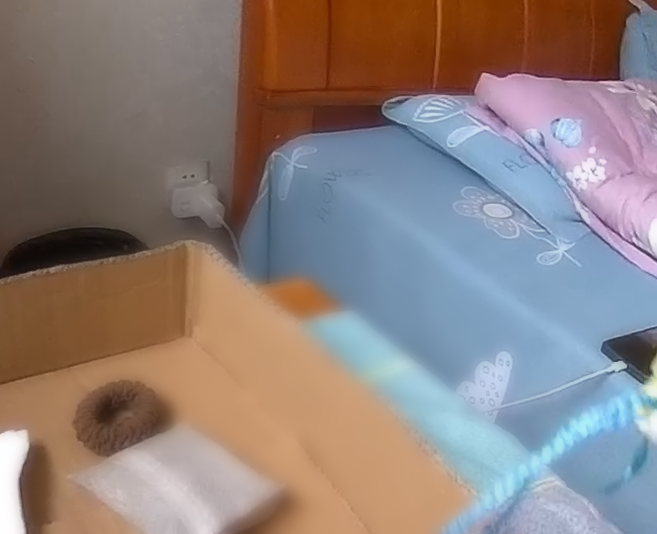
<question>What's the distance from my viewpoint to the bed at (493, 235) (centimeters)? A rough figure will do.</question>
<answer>I'd estimate 101 cm.</answer>
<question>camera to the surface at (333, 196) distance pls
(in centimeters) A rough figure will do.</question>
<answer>Looks like 110 cm.</answer>
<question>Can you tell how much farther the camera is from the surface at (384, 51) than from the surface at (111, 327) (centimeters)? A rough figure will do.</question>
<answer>The surface at (384, 51) sits 89 cm further back.</answer>
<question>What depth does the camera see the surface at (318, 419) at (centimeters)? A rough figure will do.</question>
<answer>Approximately 34 cm.</answer>
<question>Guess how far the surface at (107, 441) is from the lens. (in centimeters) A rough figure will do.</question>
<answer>It's 33 cm away.</answer>
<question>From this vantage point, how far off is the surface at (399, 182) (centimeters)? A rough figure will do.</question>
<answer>Close to 113 cm.</answer>
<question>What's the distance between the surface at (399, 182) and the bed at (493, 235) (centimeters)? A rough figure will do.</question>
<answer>Close to 19 cm.</answer>
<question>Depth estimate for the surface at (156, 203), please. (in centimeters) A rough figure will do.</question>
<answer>Close to 138 cm.</answer>
